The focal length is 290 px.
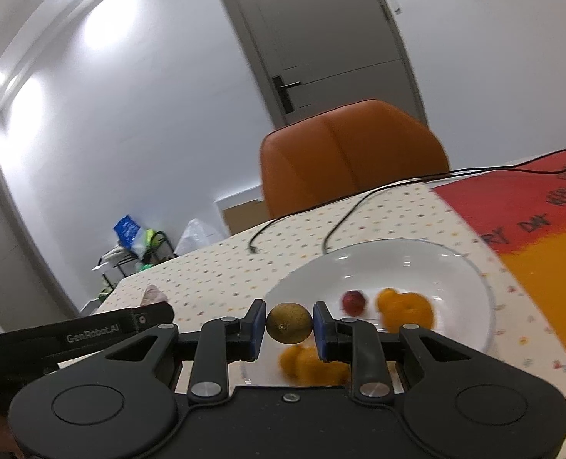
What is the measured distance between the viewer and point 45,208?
6.315ft

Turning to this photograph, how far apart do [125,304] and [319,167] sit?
19.80 inches

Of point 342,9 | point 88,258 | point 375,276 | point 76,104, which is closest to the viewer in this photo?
point 375,276

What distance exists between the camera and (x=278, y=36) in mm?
1345

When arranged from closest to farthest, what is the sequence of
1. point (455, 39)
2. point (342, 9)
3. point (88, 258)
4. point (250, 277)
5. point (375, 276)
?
point (375, 276)
point (250, 277)
point (455, 39)
point (342, 9)
point (88, 258)

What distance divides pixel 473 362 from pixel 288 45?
5.514 feet

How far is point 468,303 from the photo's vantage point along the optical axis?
0.181 m

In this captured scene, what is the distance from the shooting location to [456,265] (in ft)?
0.700

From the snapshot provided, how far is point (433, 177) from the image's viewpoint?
463mm

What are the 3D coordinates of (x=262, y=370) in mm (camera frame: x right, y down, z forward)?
(-17, 109, 205)

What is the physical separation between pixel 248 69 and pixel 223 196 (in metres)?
0.791

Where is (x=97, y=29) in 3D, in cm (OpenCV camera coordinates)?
(-130.2, -140.5, 131.4)

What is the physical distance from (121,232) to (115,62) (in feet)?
3.804

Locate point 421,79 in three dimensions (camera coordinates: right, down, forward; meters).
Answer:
(0.748, -0.830, 1.287)

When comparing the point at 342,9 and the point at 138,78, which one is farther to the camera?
the point at 138,78

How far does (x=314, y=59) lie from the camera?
1389 millimetres

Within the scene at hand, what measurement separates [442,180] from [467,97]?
83.2 cm

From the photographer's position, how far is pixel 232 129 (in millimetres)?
1599

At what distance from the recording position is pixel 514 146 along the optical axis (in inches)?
29.13

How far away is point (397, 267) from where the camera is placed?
263 mm

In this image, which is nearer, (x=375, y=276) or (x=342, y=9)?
(x=375, y=276)

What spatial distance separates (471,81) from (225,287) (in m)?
1.151

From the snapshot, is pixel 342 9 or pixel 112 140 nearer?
pixel 342 9
